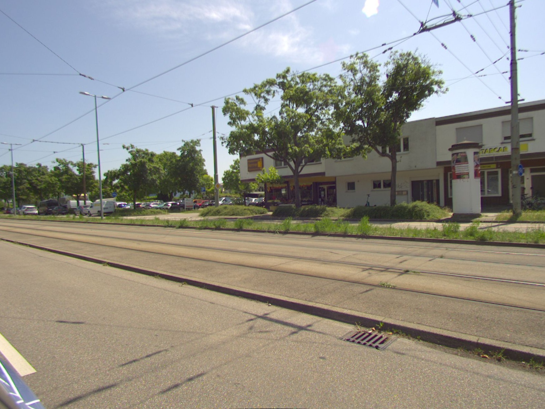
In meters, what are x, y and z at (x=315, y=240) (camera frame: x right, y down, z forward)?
(1.52, 1.23, 11.86)

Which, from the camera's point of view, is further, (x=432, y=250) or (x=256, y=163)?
(x=256, y=163)

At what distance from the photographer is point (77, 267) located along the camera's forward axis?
8778 mm

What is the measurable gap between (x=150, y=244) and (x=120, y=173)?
128ft

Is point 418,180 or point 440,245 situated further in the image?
point 418,180

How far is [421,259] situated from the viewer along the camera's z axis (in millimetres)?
7566

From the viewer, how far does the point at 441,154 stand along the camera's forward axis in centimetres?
2583

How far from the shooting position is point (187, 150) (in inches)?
1857

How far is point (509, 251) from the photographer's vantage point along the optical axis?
8.18m

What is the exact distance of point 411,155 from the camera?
2718 centimetres

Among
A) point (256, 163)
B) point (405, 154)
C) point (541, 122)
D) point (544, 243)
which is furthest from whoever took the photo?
point (256, 163)

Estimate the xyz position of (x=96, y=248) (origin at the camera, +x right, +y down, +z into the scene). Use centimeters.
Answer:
(-613, 150, 1188)

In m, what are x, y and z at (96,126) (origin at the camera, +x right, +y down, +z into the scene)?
(-14.35, -6.16, 27.87)

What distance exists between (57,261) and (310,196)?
29161 mm

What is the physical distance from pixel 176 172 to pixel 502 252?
43.3 m

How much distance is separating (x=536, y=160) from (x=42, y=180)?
240ft

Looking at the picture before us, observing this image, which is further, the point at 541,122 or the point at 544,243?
the point at 541,122

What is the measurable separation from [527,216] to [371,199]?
49.2 feet

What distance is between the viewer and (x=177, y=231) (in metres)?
17.4

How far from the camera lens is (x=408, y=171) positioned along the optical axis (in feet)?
96.2

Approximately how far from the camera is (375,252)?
8758 mm

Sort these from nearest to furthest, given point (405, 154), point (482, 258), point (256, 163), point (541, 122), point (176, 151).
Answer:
point (482, 258) < point (541, 122) < point (405, 154) < point (256, 163) < point (176, 151)

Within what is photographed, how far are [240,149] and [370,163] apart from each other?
11470 millimetres
